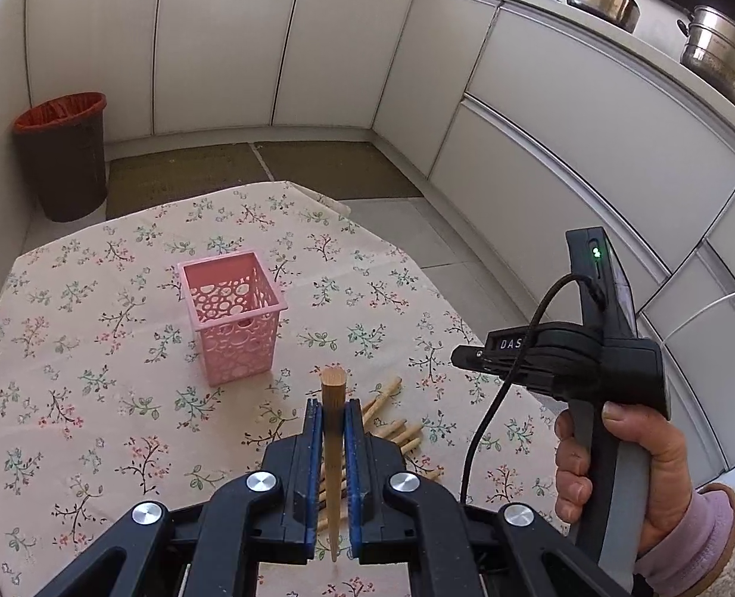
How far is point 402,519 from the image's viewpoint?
6.7 cm

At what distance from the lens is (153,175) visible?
3.083ft

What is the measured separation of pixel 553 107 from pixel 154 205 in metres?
1.046

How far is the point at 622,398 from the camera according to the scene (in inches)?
5.88

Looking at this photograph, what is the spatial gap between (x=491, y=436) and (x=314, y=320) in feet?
0.805

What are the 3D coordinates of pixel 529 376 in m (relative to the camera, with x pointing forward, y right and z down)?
(0.195, 0.094, 0.043)

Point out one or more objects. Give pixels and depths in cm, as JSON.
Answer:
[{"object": "floral table", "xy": [97, 408], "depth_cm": 27.1}, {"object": "red liner", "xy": [64, 111], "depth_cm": 65.2}, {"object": "pink perforated basket", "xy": [234, 319], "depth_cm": 26.7}, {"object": "wooden chopstick", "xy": [334, 390], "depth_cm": 11.2}]

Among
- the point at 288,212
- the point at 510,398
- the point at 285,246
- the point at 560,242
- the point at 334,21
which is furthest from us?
the point at 334,21

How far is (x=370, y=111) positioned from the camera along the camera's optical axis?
1.295 meters

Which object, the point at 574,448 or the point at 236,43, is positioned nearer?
the point at 574,448

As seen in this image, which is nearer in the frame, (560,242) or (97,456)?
(97,456)

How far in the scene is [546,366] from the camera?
0.592 feet

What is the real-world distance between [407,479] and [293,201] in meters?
0.522

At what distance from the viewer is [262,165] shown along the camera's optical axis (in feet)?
3.641

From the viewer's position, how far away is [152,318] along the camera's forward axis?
0.357 m

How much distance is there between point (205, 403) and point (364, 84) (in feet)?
4.084

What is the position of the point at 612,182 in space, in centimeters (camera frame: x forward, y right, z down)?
(63.8, 53.2, -25.6)

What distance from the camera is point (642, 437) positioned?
13.8 centimetres
